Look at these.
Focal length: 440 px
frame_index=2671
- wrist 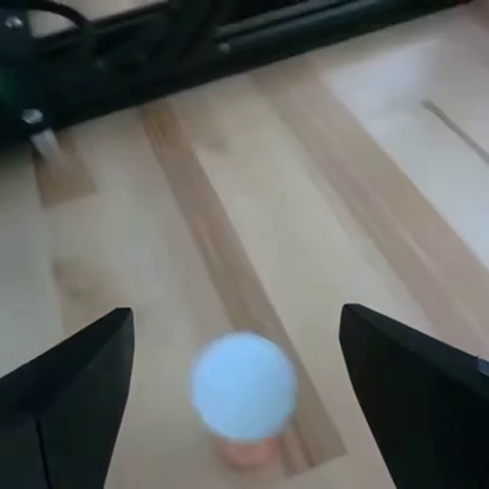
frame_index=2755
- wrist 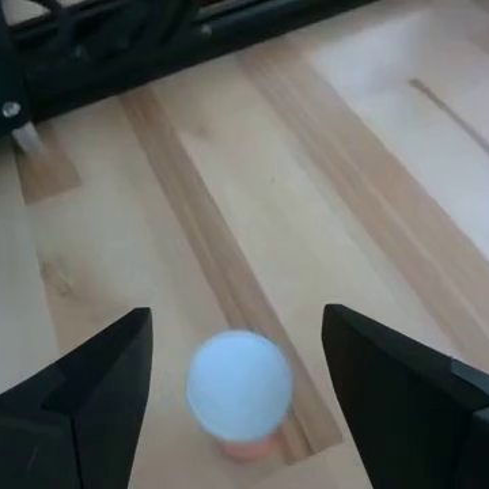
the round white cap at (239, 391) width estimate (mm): 25
